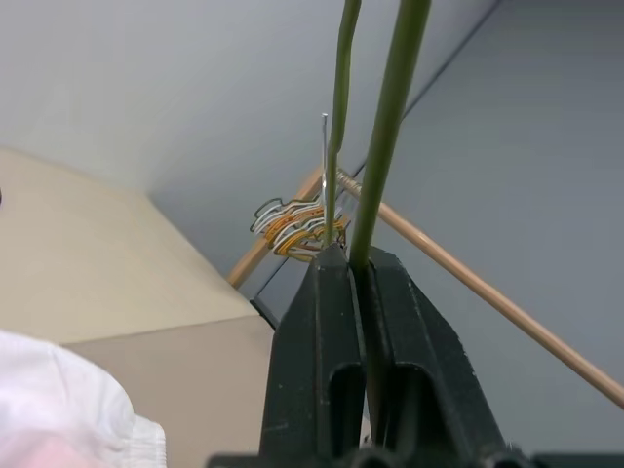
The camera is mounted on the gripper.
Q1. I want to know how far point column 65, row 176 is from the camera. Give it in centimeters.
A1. 65.9 cm

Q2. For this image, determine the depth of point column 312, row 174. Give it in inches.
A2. 31.1 in

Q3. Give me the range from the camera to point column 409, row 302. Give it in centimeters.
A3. 7.0 cm

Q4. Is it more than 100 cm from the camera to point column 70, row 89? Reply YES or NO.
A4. NO

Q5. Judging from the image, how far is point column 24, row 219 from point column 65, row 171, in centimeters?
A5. 22.1 cm

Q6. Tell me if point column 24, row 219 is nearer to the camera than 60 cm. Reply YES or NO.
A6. YES

